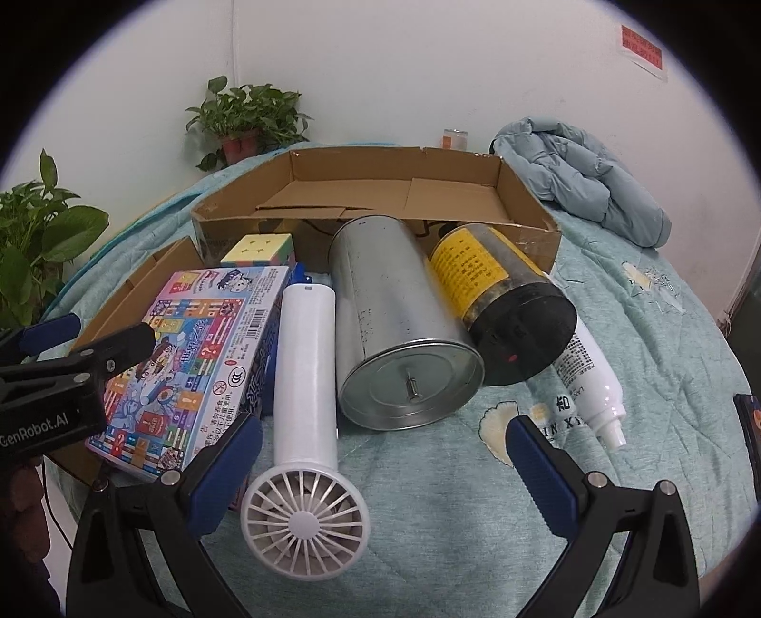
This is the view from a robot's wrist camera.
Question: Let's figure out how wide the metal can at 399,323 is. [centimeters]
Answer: The width of the metal can at 399,323 is 7 centimeters.

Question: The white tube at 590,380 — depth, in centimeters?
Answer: Looking through the camera, the white tube at 590,380 is about 18 centimeters away.

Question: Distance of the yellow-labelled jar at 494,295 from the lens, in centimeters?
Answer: The yellow-labelled jar at 494,295 sits 18 centimeters from the camera.

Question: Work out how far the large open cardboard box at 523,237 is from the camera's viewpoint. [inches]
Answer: The z-distance from the camera to the large open cardboard box at 523,237 is 10 inches.

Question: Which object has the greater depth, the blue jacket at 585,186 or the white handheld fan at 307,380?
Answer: Between the blue jacket at 585,186 and the white handheld fan at 307,380, the one lying at greater depth is the blue jacket.

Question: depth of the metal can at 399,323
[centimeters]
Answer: The range from the camera to the metal can at 399,323 is 16 centimeters.

